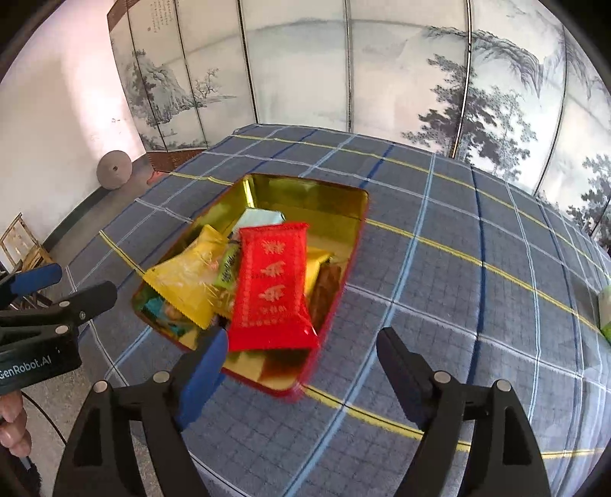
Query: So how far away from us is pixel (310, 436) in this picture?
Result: 14.5 cm
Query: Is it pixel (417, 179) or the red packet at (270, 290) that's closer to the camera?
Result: the red packet at (270, 290)
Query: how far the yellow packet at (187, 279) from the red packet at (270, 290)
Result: 7.4 cm
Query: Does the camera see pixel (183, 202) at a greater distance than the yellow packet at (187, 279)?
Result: yes
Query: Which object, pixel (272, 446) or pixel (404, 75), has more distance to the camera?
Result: pixel (404, 75)
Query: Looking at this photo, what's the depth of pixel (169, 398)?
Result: 6.1 cm
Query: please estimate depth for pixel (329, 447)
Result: 13.7 cm
